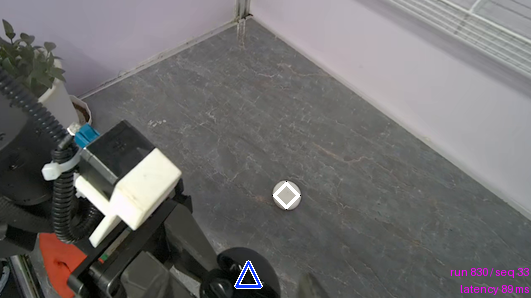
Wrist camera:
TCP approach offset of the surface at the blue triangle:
60 mm
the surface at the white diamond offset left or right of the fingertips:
right 96 mm
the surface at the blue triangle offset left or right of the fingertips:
right 11 mm
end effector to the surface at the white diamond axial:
333 mm
